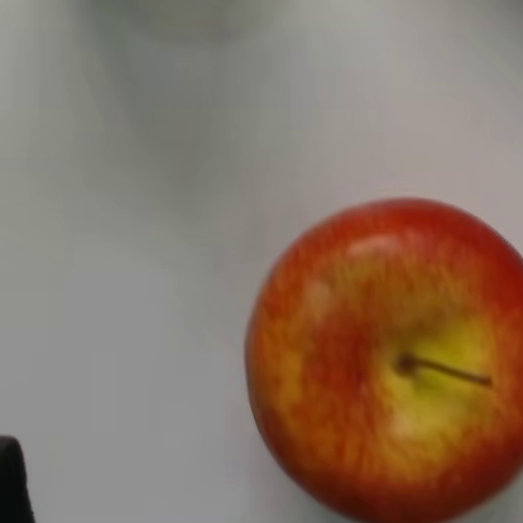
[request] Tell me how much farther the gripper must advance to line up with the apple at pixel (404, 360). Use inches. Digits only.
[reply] 2.1
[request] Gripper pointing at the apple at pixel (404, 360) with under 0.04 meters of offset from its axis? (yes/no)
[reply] Yes.
